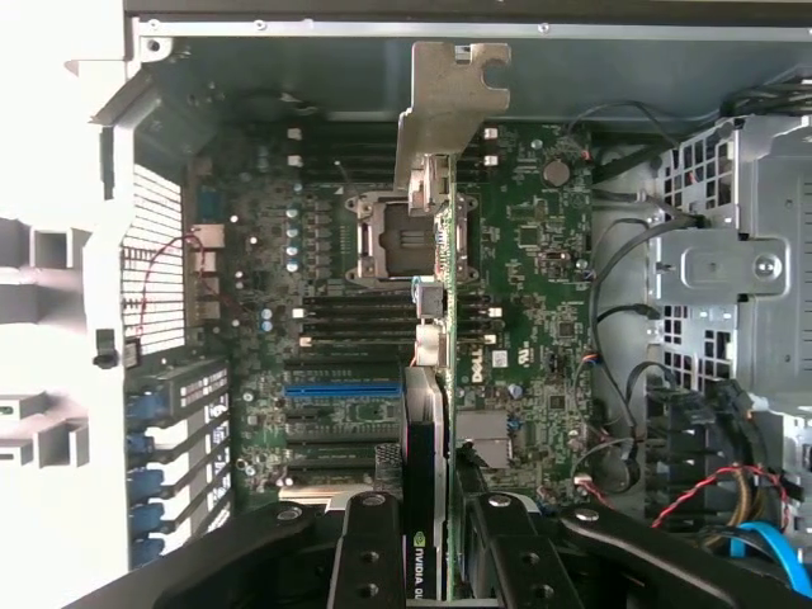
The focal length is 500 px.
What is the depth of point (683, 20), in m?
0.24
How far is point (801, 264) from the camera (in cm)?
32.1
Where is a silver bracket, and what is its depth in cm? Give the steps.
Pixel: (706, 267)
Opposite edges: (653, 269), (785, 263)
Size in pixels = √((785 − 653)² + (269 − 263)²) = 132 px
True size ≈ 8.7 cm
Distance from the camera = focal length × true size ÷ size in pixels = 500 × 8.7 ÷ 132 = 33.0 cm
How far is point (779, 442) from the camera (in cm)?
32.2
